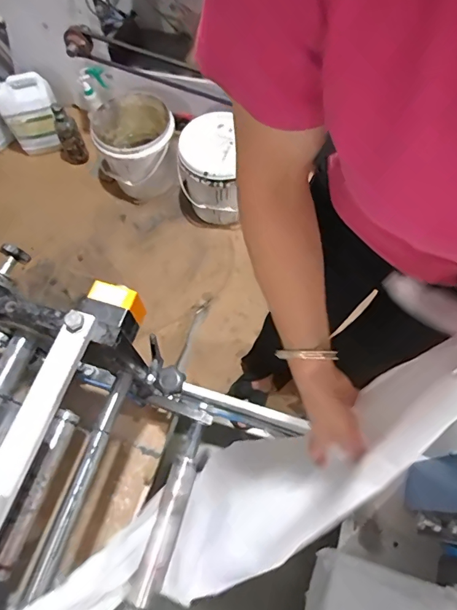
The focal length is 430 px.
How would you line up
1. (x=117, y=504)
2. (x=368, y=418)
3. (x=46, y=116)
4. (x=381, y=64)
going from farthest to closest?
(x=46, y=116) > (x=117, y=504) > (x=368, y=418) > (x=381, y=64)

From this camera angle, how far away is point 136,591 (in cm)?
79.6

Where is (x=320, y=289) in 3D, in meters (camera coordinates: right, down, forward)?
(0.094, -0.016, 0.435)

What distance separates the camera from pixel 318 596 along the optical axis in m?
0.852

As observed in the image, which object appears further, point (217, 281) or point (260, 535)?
point (217, 281)

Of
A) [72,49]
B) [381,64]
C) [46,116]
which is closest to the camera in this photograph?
[381,64]

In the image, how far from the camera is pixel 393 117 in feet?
0.706

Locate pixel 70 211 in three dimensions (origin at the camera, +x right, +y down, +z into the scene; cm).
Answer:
(-60.9, -36.0, 163.8)

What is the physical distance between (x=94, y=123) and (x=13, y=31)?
14.45 inches

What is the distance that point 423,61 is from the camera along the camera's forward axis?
18.8cm

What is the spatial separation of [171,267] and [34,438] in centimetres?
90.9

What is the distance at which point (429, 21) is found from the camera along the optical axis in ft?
0.577

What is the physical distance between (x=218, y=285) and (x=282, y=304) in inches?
38.19

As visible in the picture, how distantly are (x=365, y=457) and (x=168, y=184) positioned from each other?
51.81 inches

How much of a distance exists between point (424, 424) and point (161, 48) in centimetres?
203.4

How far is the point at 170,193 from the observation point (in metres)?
1.552

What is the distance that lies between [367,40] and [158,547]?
0.859 meters

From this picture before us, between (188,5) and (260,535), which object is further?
(188,5)

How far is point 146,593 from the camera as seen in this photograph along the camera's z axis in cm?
77.3

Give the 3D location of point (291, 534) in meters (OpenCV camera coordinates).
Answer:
(0.076, 0.277, 0.526)

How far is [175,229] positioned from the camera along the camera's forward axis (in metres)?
1.466

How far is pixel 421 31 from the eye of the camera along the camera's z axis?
0.180 meters

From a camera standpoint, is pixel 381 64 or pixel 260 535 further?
pixel 260 535
